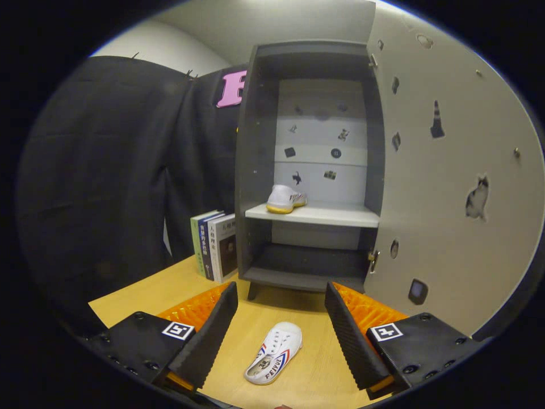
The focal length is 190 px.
3D dist the shoe cabinet at <254, 170> to point <399, 216>:
369 mm
nearer to lens (point <321, 199> / point <212, 157>):
point <321, 199>
nearer to lens (point <408, 246> / the desk at <158, 292>):
point <408, 246>
true distance the desk at <158, 292> to point <321, 199>:
686 mm
the shoe cabinet at <254, 170> z distance from camera:
490 mm
point <399, 216> distance to camera:
273 mm
viewer distance to point <140, 139>:
796 mm
